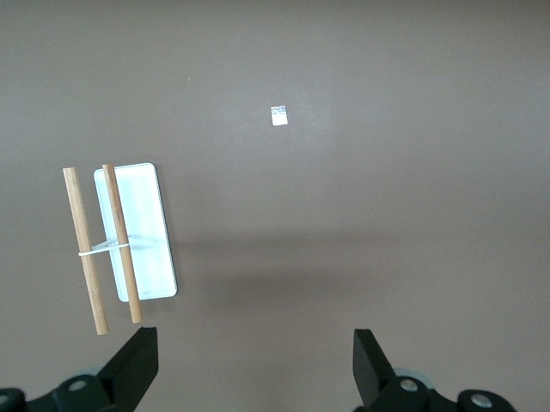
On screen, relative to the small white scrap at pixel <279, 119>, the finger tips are lower.
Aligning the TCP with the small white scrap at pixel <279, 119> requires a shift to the right.
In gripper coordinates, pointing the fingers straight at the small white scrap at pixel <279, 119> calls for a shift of 0.013 meters right and 0.177 meters up.
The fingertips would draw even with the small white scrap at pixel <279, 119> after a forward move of 0.409 meters.
